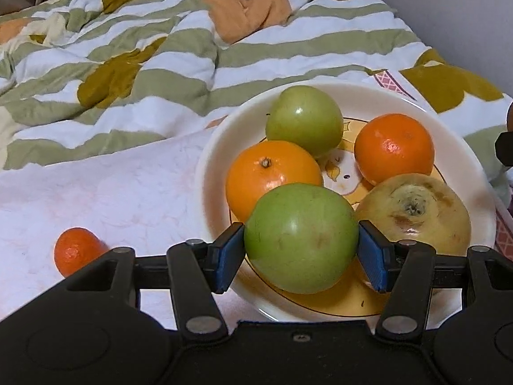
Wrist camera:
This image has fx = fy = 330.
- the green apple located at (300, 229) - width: 2 inches
